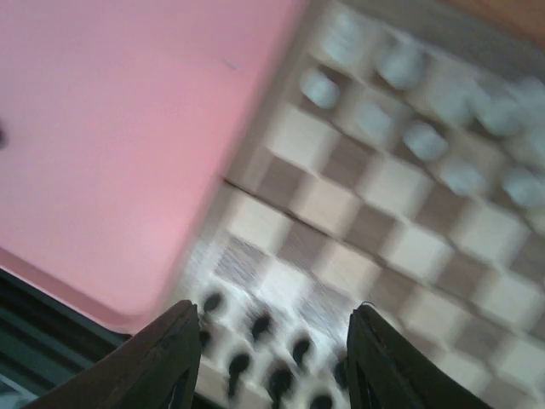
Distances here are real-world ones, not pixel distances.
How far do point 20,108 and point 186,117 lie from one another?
0.426 feet

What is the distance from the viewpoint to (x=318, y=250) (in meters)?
0.207

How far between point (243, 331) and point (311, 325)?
45 millimetres

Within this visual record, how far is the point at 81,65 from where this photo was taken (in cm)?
23.4

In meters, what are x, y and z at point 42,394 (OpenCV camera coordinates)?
(-0.198, 0.163, 0.283)

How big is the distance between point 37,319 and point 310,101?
281 mm

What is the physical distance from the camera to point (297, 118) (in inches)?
7.79

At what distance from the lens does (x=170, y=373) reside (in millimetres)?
73

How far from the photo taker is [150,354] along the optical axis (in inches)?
2.50

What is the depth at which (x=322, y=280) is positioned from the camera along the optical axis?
21.0 cm

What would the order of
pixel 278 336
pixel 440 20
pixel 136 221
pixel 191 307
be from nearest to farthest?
pixel 191 307 → pixel 440 20 → pixel 278 336 → pixel 136 221

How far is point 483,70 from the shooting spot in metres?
0.180

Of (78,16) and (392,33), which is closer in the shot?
(392,33)

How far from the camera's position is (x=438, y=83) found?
18.4 centimetres

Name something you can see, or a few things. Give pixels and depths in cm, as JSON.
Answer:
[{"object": "board", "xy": [358, 221], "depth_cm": 20.2}]

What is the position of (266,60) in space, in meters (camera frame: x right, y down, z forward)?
(-0.004, -0.093, 0.215)

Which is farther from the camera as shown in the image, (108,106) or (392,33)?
(108,106)

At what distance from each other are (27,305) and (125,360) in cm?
28.5
